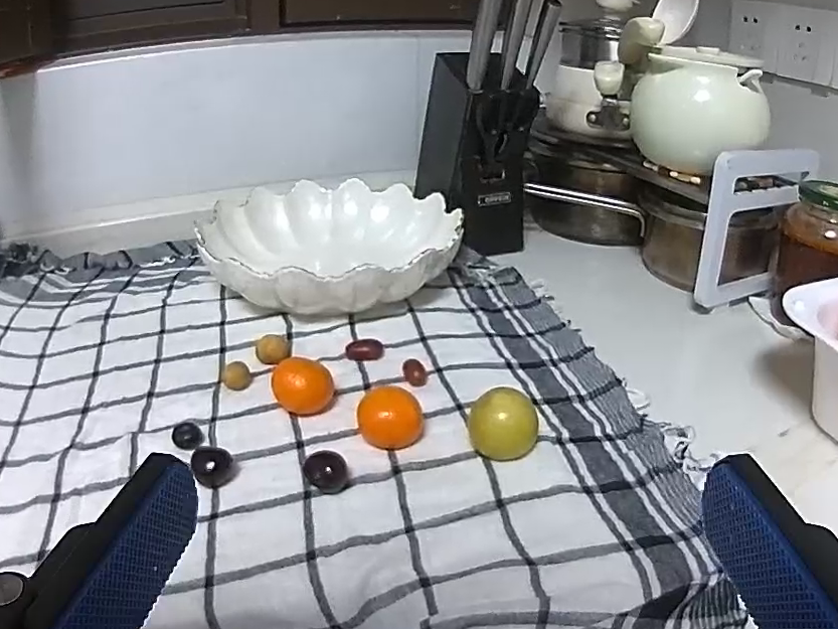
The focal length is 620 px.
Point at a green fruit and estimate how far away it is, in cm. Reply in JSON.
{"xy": [504, 423], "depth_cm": 39.7}
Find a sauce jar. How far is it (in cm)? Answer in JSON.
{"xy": [829, 237], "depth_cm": 52.9}
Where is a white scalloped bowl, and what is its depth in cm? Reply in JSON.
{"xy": [315, 250], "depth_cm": 72.5}
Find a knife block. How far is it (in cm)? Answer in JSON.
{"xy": [477, 136], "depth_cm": 68.1}
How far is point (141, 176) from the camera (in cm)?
72.0
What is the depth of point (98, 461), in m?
0.378
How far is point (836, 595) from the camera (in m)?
0.066
